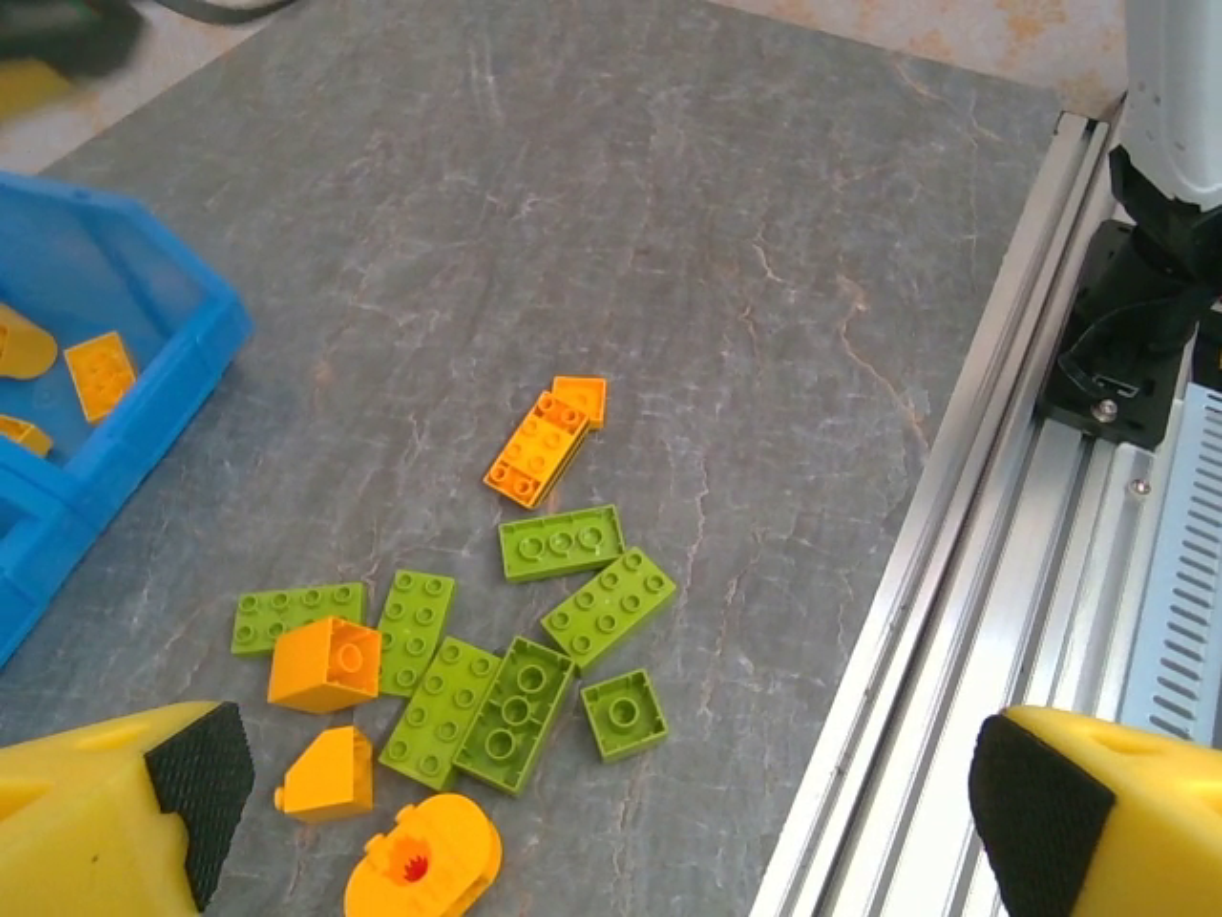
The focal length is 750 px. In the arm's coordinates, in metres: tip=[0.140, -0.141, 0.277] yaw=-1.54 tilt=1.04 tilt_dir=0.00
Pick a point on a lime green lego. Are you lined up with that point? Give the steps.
Lime green lego: pixel (503, 744)
Where the gripper would land if lowered straight down: (597, 896)
Error right in the picture ≈ -0.043 m
Error up in the picture ≈ 0.060 m
Picture right, in the arm's axes = (cos(yaw), sin(yaw)) = (cos(-1.54), sin(-1.54)) = (0.031, -1.000)
Picture up, in the arm's axes = (-sin(yaw), cos(yaw)) = (1.000, 0.031)
Move = error right × picture right + error up × picture up = -0.043 × (0.031, -1.000) + 0.060 × (1.000, 0.031) = (0.059, 0.045) m
Target = tip + move = (0.140, -0.141) + (0.059, 0.045) = (0.199, -0.096) m
Distance to move = √(0.059² + 0.045²) = 0.074 m
Lined up (within 0.02 m)? 0.074 ≥ 0.02, so no
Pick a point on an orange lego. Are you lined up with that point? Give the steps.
Orange lego: pixel (325, 663)
Where the gripper would land if lowered straight down: (597, 896)
Error right in the picture ≈ -0.119 m
Error up in the picture ≈ 0.087 m
Picture right, in the arm's axes = (cos(yaw), sin(yaw)) = (cos(-1.54), sin(-1.54)) = (0.031, -1.000)
Picture up, in the arm's axes = (-sin(yaw), cos(yaw)) = (1.000, 0.031)
Move = error right × picture right + error up × picture up = -0.119 × (0.031, -1.000) + 0.087 × (1.000, 0.031) = (0.083, 0.122) m
Target = tip + move = (0.140, -0.141) + (0.083, 0.122) = (0.223, -0.019) m
Distance to move = √(0.083² + 0.122²) = 0.148 m
Lined up (within 0.02 m)? 0.148 ≥ 0.02, so no
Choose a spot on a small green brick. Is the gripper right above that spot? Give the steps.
Small green brick: pixel (426, 740)
Where the gripper would land if lowered straight down: (597, 896)
Error right in the picture ≈ -0.076 m
Error up in the picture ≈ 0.060 m
Picture right, in the arm's axes = (cos(yaw), sin(yaw)) = (cos(-1.54), sin(-1.54)) = (0.031, -1.000)
Picture up, in the arm's axes = (-sin(yaw), cos(yaw)) = (1.000, 0.031)
Move = error right × picture right + error up × picture up = -0.076 × (0.031, -1.000) + 0.060 × (1.000, 0.031) = (0.058, 0.078) m
Target = tip + move = (0.140, -0.141) + (0.058, 0.078) = (0.198, -0.063) m
Distance to move = √(0.058² + 0.078²) = 0.097 m
Lined up (within 0.02 m)? 0.097 ≥ 0.02, so no
